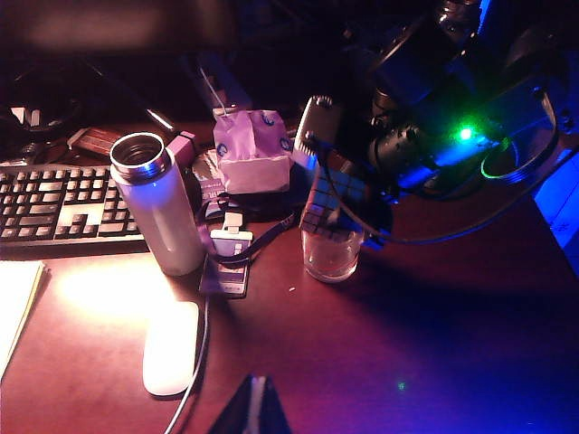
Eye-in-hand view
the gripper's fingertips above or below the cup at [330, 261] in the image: below
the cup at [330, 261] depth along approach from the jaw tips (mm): 356
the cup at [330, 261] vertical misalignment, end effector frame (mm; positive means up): -215
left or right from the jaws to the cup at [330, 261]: right
